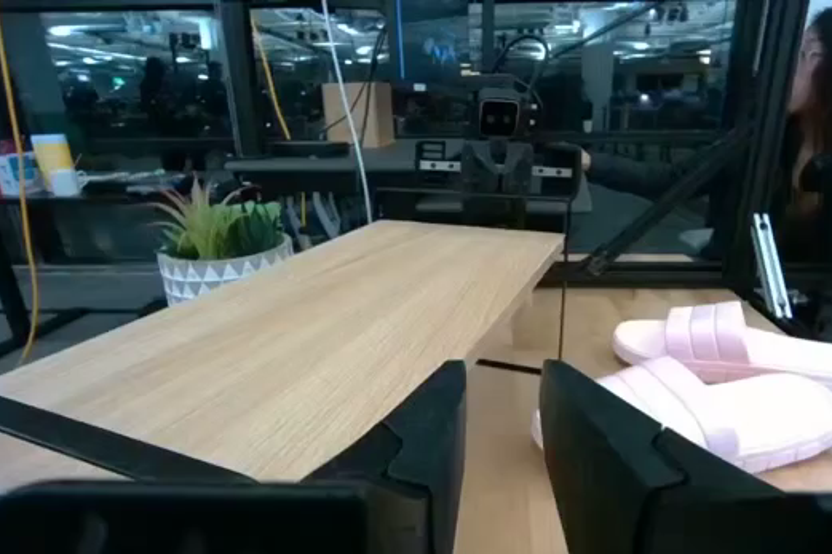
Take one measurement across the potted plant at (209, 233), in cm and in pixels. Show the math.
Actual size: about 12.3 cm
Edge pixels: (161, 249), (280, 212)
Apparent size = sqrt((280 - 161)^2 + (249 - 212)^2) = 125 px
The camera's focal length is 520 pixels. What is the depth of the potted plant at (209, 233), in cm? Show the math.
Depth = focal length * actual size / apparent size = 520 * 12.3 / 125 = 51.2 cm
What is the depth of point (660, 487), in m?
0.057
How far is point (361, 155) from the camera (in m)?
1.177
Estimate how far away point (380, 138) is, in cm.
135.4
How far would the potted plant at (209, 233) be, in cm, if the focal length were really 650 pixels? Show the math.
Depth = focal length * actual size / apparent size = 650 * 12.3 / 125 = 64.0 cm
